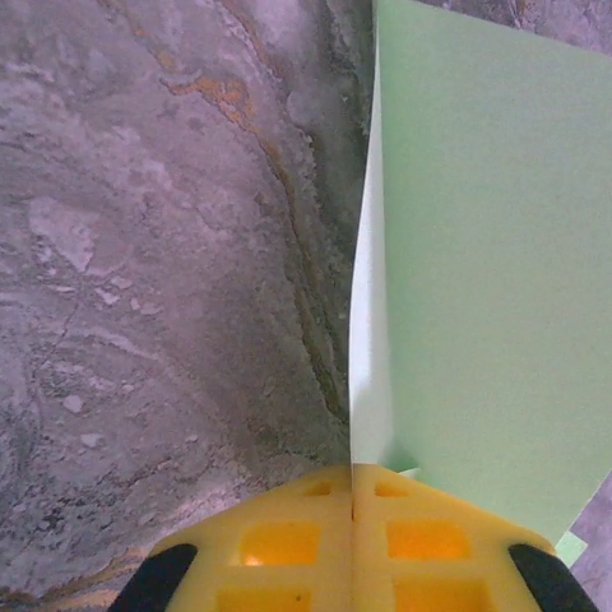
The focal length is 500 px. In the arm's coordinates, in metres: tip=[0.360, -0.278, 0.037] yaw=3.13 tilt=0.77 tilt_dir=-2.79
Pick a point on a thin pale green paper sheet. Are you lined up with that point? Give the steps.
Thin pale green paper sheet: pixel (556, 236)
Spot straight below the gripper: (289, 458)
Error right in the picture: about 0.040 m
Error up in the picture: about 0.046 m
Picture right, in the arm's axes = (cos(yaw), sin(yaw)) = (cos(3.13), sin(3.13)) = (-1.000, 0.012)
Picture up, in the arm's axes = (-sin(yaw), cos(yaw)) = (-0.012, -1.000)
Move = error right * picture right + error up * picture up = 0.040 * (-1.000, 0.012) + 0.046 * (-0.012, -1.000) = (-0.041, -0.046) m
Goal = tip + move = (0.360, -0.278) + (-0.041, -0.046) = (0.319, -0.324) m
Length of the move = sqrt((-0.041)^2 + (-0.046)^2) = 0.062 m
Lined up (within 0.02 m)? 0.062 >= 0.02, so no
